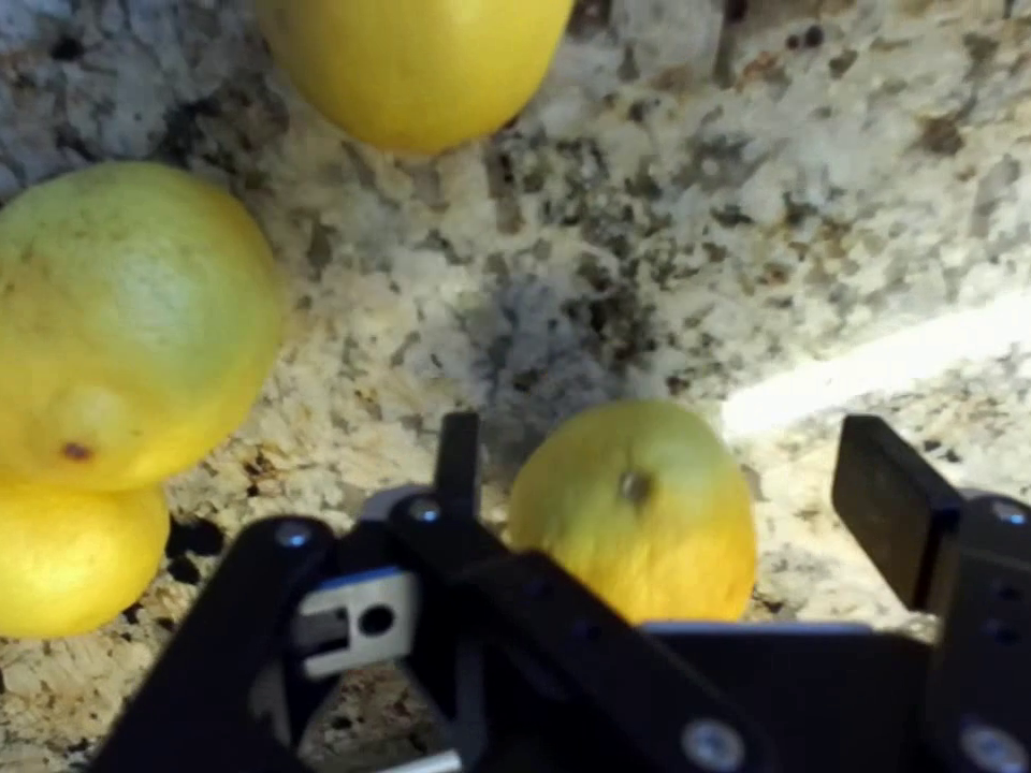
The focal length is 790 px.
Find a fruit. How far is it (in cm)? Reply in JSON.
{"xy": [110, 329], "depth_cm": 14.0}
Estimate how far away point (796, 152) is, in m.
0.171
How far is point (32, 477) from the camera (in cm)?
15.0
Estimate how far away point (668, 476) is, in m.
0.153
